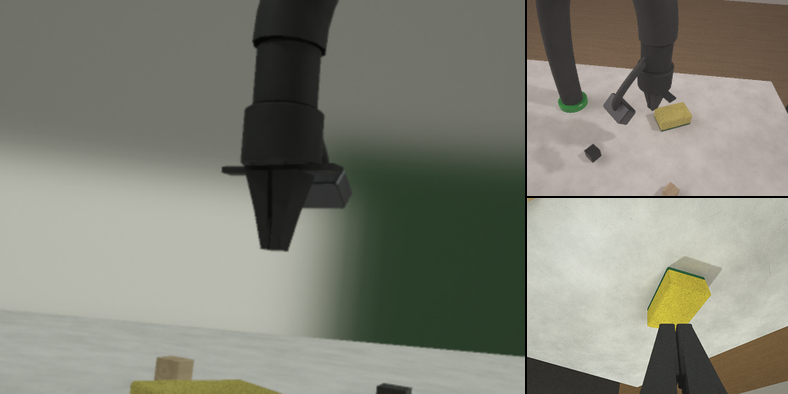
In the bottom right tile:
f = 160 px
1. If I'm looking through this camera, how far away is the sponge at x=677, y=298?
226 millimeters.
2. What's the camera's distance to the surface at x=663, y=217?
189 millimeters.
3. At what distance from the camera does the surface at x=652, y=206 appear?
181 millimeters.
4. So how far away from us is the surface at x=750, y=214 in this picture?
192 millimeters.
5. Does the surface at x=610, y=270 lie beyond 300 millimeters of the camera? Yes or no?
No.
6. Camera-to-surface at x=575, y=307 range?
285 millimeters.
